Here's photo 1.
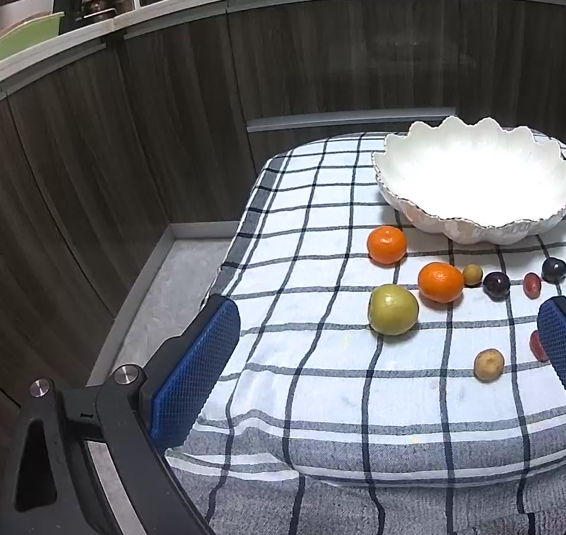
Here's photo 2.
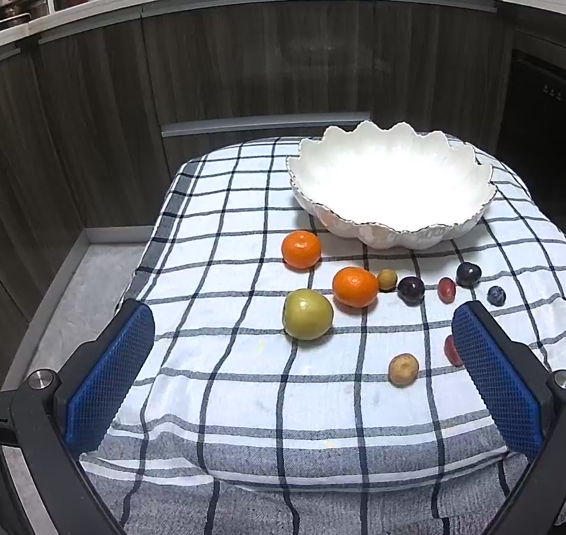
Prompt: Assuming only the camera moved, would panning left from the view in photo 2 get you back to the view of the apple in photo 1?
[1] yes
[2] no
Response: 1

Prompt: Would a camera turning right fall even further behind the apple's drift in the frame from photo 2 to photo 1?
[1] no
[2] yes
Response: 1

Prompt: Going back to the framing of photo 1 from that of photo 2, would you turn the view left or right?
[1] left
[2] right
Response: 1

